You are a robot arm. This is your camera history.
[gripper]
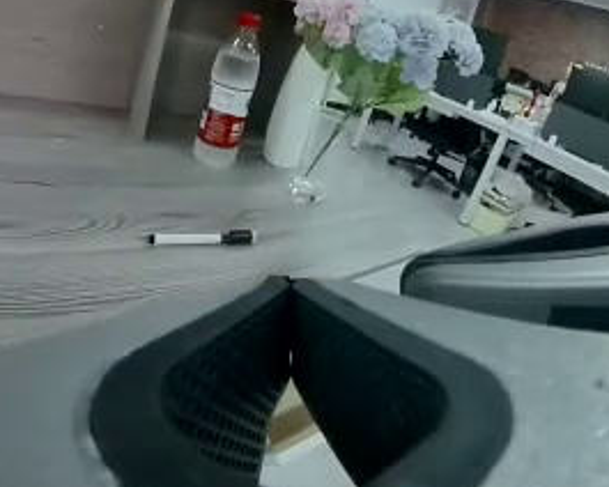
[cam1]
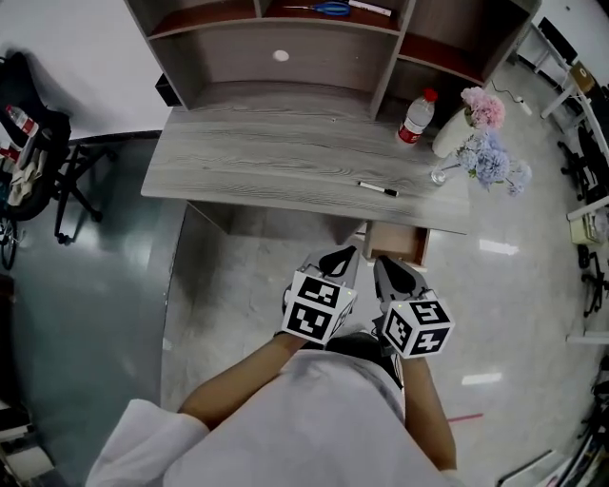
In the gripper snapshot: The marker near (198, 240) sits 353 millimetres from the camera.
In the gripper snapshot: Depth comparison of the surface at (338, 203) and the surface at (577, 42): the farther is the surface at (577, 42).
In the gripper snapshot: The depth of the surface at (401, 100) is 385 millimetres.
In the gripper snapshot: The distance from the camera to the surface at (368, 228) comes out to 492 millimetres.
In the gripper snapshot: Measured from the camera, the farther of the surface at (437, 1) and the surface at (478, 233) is the surface at (437, 1).
